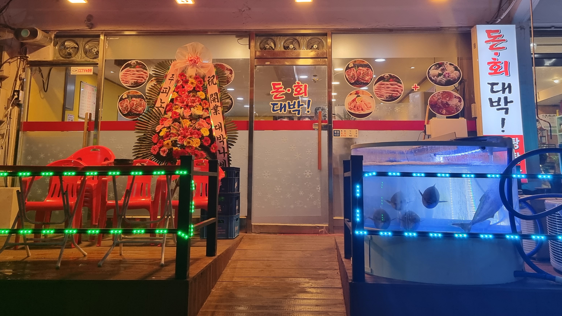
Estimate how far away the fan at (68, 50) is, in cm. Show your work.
Edge pixels: (57, 49), (79, 49)
Real size ~ 29.3 cm
Apparent size = 79 - 57 = 22 px
Focal length ~ 500 px
Distance = focal length * real size / apparent size = 500 * 29.3 / 22 = 665.9 cm
